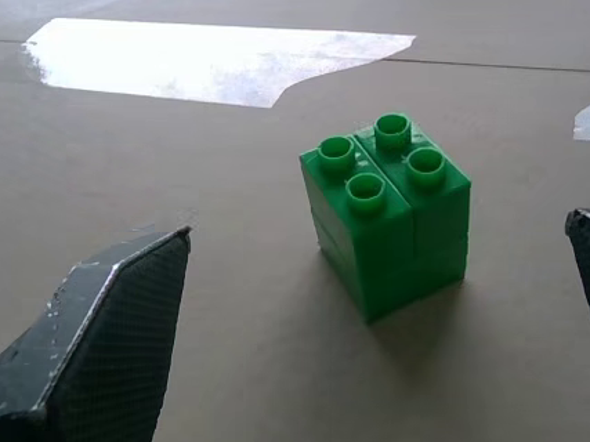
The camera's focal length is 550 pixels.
Prompt: Camera-to-point column 517, row 299 range?
Response: about 15.7 cm

Prompt: does point column 6, row 123 exceed 10 cm in distance from the camera
Return a boolean.
Response: true

Prompt: Who's closer to the camera, point column 411, row 375 or point column 105, row 424?
Response: point column 105, row 424

